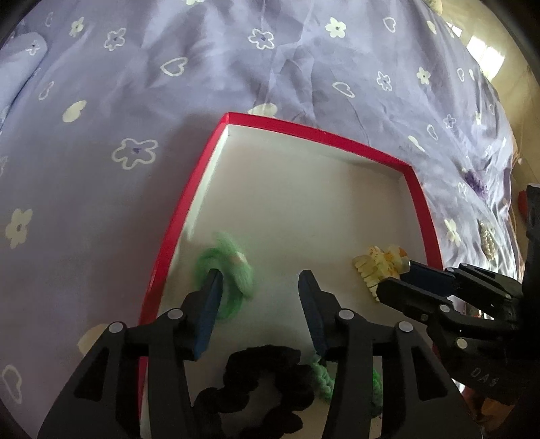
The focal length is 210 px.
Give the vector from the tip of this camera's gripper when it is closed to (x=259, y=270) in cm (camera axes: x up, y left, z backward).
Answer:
(0.3, 0.1, -0.4)

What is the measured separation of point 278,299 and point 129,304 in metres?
0.095

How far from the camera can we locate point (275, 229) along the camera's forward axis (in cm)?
15.1

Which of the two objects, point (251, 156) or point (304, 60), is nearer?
point (251, 156)

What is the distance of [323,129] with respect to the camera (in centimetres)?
21.8

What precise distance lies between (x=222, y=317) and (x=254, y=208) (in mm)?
82

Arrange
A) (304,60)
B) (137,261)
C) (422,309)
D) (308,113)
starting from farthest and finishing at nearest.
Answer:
(304,60) → (308,113) → (137,261) → (422,309)

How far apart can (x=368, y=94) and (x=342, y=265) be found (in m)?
0.294

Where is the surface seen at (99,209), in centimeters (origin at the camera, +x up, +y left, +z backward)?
(0.9, 12.0, -12.1)

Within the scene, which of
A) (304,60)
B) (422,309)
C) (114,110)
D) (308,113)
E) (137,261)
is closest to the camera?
(422,309)

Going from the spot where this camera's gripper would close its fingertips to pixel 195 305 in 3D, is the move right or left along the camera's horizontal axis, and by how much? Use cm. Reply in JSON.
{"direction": "left", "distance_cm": 2.9}

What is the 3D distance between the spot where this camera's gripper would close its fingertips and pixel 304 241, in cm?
4.3

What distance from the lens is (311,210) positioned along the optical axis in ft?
0.538

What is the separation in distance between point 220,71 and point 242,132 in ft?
0.379

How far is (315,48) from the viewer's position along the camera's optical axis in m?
0.247

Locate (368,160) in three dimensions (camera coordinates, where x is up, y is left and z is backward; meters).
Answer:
(0.066, -0.116, -0.195)

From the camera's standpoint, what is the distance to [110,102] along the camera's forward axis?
6.60 inches

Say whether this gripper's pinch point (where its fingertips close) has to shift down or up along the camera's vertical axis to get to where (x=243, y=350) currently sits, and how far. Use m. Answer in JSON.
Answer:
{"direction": "down", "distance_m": 0.042}

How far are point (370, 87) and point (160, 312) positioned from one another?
1.377 feet

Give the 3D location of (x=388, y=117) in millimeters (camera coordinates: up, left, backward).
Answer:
(165, -203, -253)

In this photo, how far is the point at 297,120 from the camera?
21.8 centimetres

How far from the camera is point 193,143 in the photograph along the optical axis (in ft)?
0.558

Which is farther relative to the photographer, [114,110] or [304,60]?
[304,60]

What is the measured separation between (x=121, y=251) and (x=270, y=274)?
0.101m

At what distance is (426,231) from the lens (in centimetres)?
15.3

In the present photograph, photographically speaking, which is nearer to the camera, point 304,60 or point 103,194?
point 103,194

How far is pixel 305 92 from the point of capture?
0.772ft
